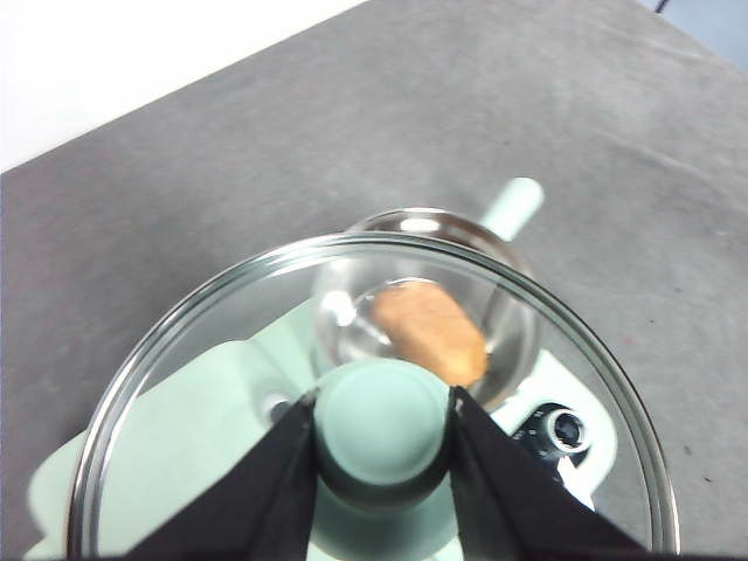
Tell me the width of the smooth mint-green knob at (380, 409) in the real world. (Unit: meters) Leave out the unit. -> 0.025
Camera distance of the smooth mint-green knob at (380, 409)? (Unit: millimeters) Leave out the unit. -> 107
